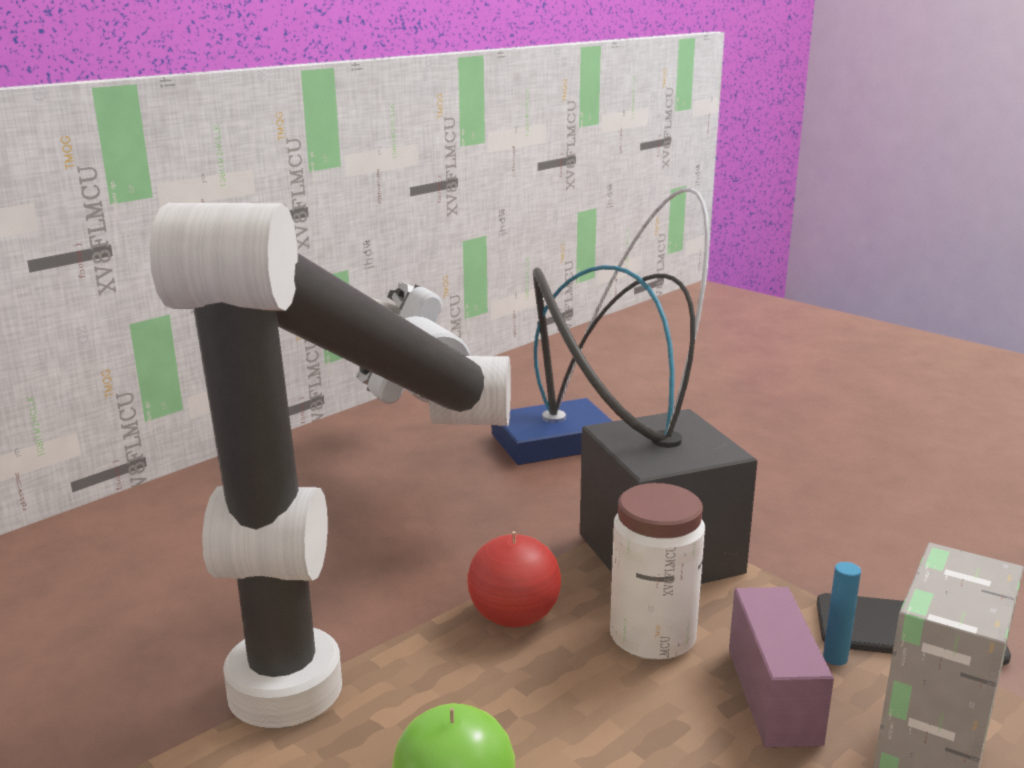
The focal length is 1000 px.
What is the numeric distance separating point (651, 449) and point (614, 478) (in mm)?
42

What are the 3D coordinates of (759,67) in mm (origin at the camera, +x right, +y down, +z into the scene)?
(974, -1245, 3943)

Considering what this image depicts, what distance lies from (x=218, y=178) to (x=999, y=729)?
881 mm

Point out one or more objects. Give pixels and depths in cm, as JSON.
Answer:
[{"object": "cylinder", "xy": [841, 613], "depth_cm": 77.9}]

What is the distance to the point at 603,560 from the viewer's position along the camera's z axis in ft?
3.06

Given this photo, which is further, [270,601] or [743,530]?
[743,530]

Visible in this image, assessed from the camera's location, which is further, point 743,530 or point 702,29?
point 702,29

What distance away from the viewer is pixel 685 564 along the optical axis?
2.525 ft

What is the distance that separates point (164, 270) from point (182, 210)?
3.9 cm

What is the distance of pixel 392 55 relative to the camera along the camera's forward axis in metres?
3.12

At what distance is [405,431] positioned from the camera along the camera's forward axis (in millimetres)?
1213

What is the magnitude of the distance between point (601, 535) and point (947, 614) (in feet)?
1.21

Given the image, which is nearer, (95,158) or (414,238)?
(95,158)

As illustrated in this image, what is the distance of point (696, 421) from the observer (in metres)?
0.94

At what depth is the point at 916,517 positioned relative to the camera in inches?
39.95

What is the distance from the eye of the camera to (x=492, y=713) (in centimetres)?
74.9

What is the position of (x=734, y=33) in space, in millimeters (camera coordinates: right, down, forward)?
(848, -1336, 3820)

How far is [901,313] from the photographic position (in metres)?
3.95
